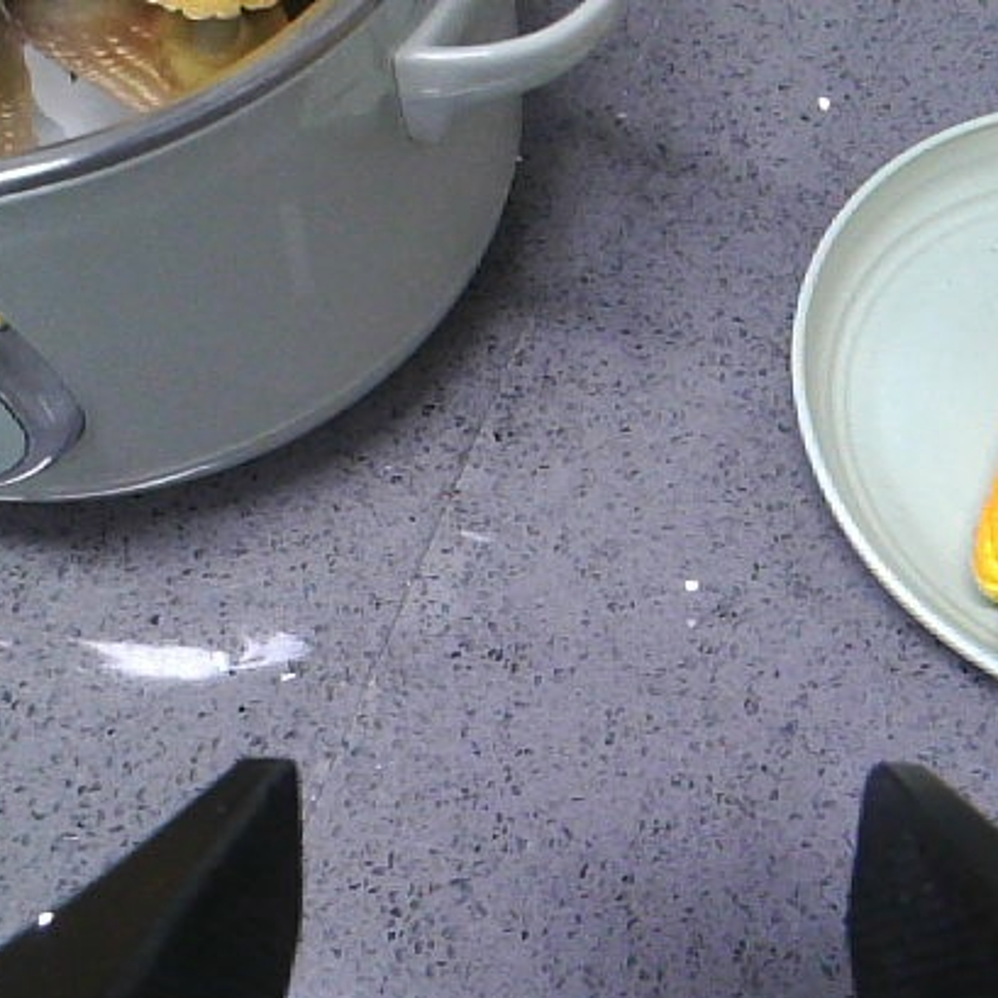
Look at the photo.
Q1. Would pulling the plate near (938, 279) to the left bring it closer to the centre of the photo?
A1. yes

Q2. Suppose someone pokes the pot near (125, 306) so it slides left in the picture; does it go toward the centre or away from the centre of the frame?
A2. away from the centre

